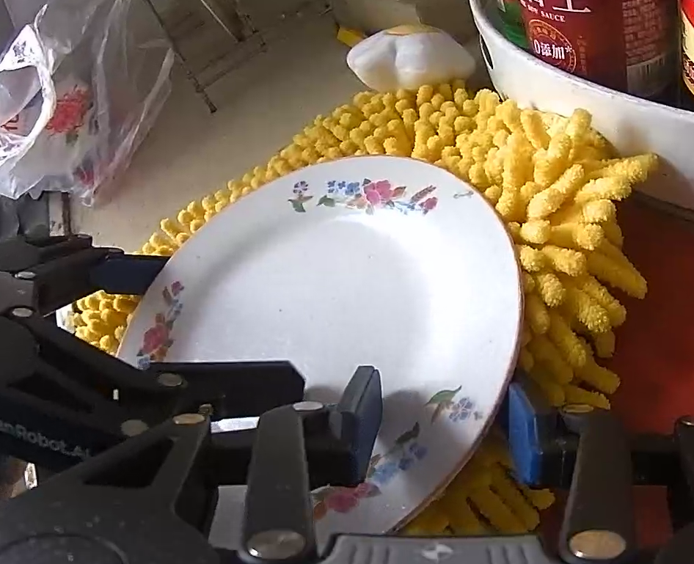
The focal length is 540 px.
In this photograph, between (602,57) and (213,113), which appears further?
(213,113)

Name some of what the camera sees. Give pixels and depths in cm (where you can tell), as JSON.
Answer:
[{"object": "plastic bag", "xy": [58, 99]}, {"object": "white plate", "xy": [329, 275], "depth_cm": 18.6}, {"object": "yellow shaggy mat", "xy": [549, 202], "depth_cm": 16.4}]

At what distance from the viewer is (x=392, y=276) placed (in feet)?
0.564

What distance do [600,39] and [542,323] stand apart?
99mm

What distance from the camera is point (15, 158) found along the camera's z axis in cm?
29.9

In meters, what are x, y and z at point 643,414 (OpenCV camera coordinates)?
(0.089, 0.042, 0.147)

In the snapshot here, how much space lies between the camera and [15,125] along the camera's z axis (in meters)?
0.296

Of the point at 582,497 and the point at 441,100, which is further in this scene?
the point at 441,100

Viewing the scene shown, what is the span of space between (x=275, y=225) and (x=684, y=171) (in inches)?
5.86

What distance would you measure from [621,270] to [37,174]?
0.362 meters

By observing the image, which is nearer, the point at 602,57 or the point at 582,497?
the point at 582,497

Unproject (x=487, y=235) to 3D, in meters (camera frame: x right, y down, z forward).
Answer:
(0.042, -0.014, 0.162)

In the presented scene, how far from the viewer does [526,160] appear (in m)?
0.184

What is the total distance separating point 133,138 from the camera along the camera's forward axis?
364mm

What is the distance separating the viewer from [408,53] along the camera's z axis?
10.08 inches

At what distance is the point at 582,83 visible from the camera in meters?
0.166

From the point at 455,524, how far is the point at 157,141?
35.3 cm

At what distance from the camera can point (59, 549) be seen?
0.053m
